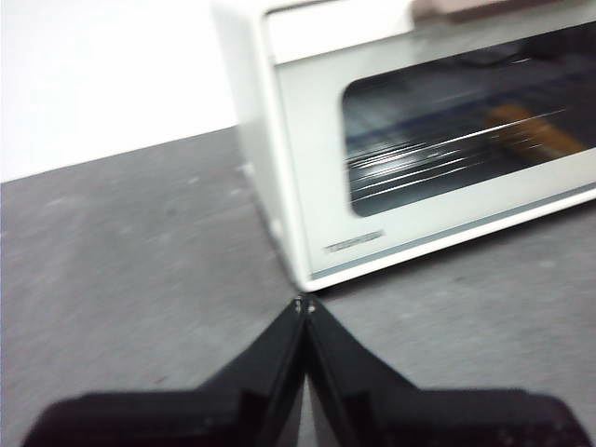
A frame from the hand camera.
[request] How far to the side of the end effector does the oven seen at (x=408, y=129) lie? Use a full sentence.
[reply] Centering the tool tip on the oven seen at (x=408, y=129) calls for a sideways translation of 6.1 cm to the right.
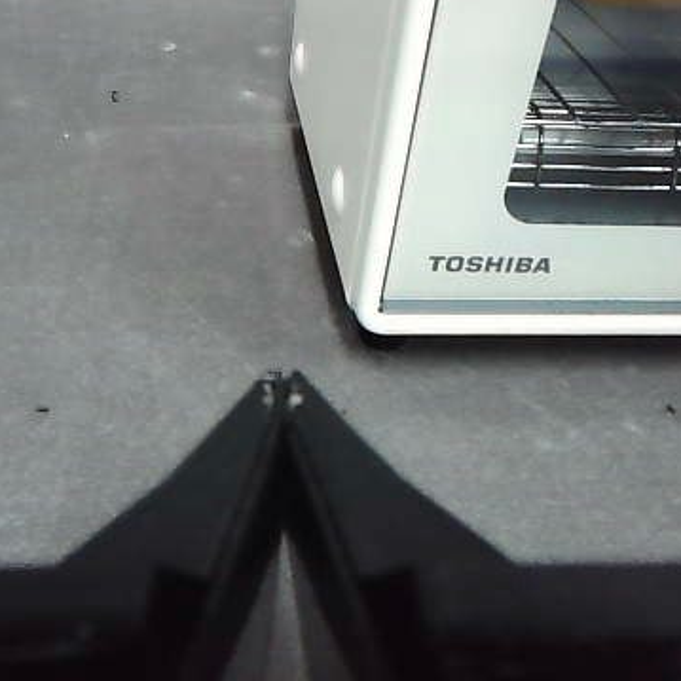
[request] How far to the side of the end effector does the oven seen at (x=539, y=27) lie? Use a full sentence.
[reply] Centering the tool tip on the oven seen at (x=539, y=27) calls for a sideways translation of 6.9 cm to the right.
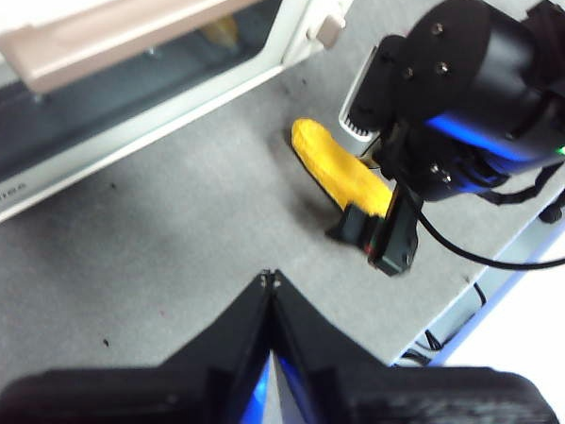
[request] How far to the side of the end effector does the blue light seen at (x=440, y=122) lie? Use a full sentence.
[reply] Centering the tool tip on the blue light seen at (x=440, y=122) calls for a sideways translation of 8.4 cm to the right.
